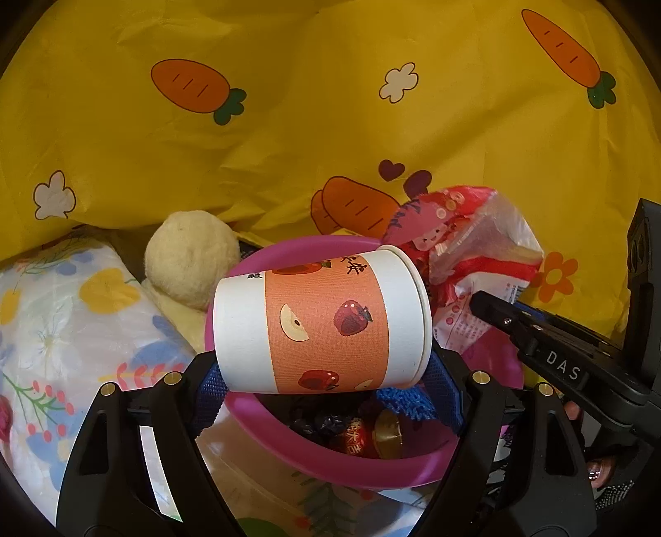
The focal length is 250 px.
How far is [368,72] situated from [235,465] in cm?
46.7

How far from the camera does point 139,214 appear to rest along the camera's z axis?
0.286 m

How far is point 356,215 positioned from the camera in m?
0.401

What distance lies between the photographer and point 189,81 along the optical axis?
25.7 cm

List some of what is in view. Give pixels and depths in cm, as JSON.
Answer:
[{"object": "pink basin", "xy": [372, 466], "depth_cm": 8.1}]

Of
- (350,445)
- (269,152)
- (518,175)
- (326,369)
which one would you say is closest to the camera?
(326,369)

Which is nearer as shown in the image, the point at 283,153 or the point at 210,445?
the point at 210,445

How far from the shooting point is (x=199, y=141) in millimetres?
336

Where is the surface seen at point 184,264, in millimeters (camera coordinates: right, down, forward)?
(-170, 2, 266)

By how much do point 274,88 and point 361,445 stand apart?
493mm

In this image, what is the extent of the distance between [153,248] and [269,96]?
30.5 cm

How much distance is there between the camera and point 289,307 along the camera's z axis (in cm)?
8.8

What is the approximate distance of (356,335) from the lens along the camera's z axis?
86mm

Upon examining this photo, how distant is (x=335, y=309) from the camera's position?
0.089 m

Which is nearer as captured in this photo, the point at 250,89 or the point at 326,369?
the point at 326,369

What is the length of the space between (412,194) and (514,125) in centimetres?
18.9

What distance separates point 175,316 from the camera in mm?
279

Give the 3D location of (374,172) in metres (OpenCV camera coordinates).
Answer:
(0.067, -0.126, 0.332)
